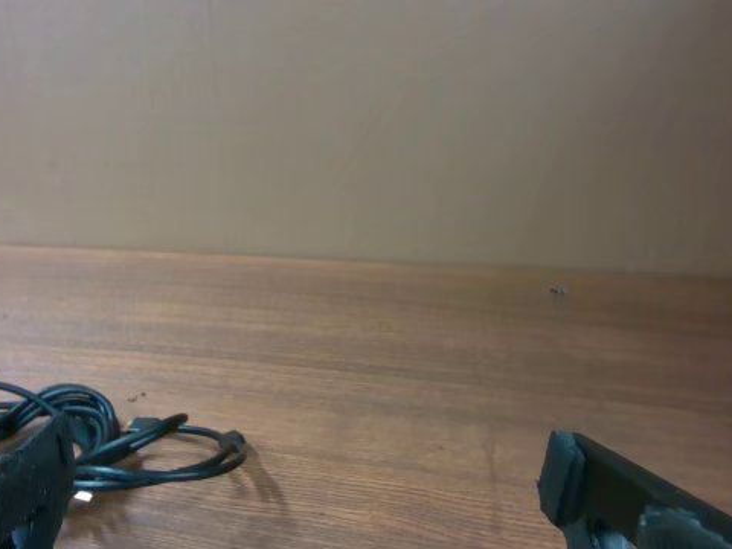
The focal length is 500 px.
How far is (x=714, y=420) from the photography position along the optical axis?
38.8 centimetres

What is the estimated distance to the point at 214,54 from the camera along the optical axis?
544 mm

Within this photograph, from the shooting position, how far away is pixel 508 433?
36.5 centimetres

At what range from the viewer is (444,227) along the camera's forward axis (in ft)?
2.021

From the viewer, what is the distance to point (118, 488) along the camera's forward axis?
283 mm

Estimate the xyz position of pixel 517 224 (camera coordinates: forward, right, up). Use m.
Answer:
(0.608, 0.178, 0.059)

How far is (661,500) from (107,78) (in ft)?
2.162

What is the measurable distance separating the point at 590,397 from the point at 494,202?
265mm

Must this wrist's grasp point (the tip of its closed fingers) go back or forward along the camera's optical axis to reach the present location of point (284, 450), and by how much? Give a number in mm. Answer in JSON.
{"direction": "forward", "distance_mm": 245}

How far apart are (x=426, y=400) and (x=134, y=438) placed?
8.45 inches

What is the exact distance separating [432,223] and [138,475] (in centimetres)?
43.8

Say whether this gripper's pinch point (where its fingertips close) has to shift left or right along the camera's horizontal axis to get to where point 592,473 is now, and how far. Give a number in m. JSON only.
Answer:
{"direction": "right", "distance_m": 0.047}

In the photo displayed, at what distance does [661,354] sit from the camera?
464mm

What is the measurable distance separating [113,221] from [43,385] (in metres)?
0.310

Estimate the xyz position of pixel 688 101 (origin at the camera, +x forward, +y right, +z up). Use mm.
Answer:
(541, 330, 178)

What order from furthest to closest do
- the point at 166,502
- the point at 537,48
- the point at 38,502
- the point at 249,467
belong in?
1. the point at 537,48
2. the point at 249,467
3. the point at 166,502
4. the point at 38,502

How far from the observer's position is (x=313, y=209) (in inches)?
24.27

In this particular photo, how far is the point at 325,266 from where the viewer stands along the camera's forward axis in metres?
0.616

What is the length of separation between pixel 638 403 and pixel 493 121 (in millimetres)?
319

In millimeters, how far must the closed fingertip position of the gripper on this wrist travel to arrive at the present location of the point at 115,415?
303

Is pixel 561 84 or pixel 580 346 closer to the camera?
pixel 580 346

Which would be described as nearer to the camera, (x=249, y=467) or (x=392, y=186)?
(x=249, y=467)

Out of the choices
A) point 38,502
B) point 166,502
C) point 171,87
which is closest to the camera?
point 38,502

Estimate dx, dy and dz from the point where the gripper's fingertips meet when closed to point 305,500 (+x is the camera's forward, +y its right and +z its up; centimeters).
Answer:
(20.9, -2.8, -10.5)

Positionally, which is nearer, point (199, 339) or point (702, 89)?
point (199, 339)

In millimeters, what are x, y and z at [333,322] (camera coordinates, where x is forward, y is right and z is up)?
(498, -34, -48)

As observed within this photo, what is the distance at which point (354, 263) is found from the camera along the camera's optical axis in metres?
0.628
